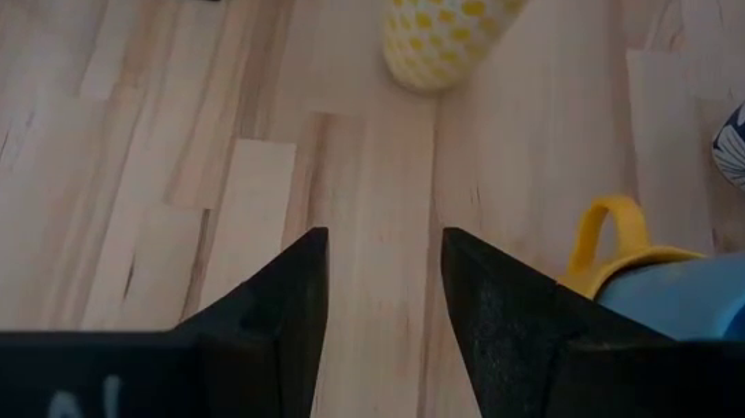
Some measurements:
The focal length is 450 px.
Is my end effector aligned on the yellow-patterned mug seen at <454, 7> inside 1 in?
No.
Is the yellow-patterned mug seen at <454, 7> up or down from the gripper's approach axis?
Up.
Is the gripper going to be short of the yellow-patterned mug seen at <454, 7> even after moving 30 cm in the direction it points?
No.
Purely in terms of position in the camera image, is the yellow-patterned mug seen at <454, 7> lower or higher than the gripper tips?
Higher.
